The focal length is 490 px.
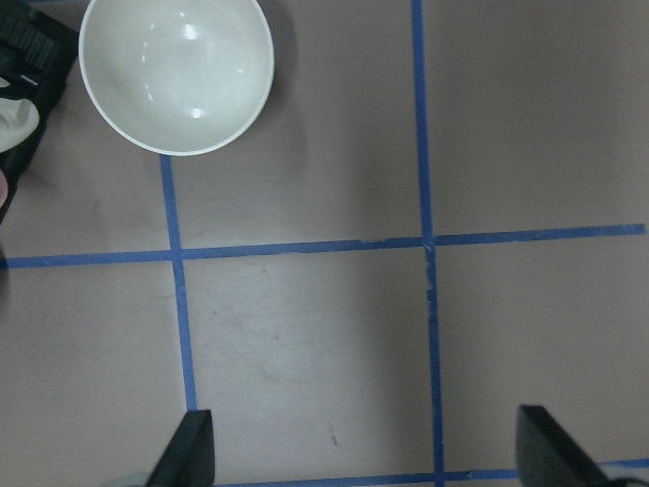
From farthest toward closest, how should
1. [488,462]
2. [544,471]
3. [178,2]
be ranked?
1. [488,462]
2. [178,2]
3. [544,471]

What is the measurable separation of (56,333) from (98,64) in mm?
258

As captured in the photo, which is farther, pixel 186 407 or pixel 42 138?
pixel 186 407

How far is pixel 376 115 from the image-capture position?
0.454 metres

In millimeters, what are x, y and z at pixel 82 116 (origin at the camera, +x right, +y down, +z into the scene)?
(-224, -118, 454)

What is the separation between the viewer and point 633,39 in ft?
1.465

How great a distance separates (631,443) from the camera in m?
0.499

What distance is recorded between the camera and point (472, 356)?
1.595 ft

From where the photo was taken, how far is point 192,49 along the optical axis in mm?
446

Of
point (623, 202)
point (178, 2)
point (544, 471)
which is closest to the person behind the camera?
point (544, 471)

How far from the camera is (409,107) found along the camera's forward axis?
1.488ft

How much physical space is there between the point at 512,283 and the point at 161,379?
35.5cm

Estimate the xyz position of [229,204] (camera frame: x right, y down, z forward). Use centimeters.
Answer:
(-9.0, -3.7, 46.5)

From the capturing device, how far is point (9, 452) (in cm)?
49.4

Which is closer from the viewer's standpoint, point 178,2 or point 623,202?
point 178,2

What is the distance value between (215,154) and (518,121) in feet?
0.927

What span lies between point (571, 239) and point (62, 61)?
0.494 metres

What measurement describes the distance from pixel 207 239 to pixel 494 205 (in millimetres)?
273

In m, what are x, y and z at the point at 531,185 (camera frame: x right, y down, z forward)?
(0.194, -0.054, 0.464)

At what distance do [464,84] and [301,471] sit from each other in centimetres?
40.9

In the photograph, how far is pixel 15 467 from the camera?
496 millimetres

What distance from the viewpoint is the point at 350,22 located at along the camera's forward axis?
44.4 cm

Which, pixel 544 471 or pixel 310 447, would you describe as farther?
pixel 310 447
